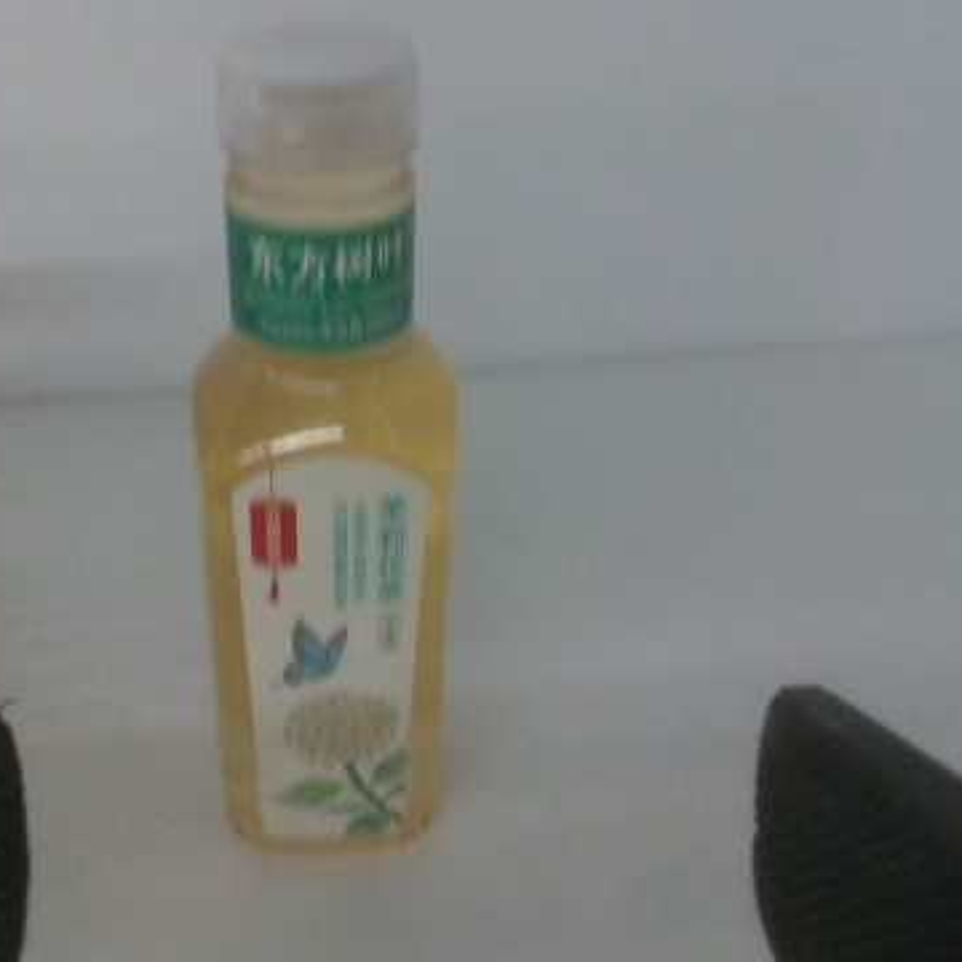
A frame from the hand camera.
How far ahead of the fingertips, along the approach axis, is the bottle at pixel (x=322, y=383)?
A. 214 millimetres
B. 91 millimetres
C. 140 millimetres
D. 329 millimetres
C. 140 millimetres
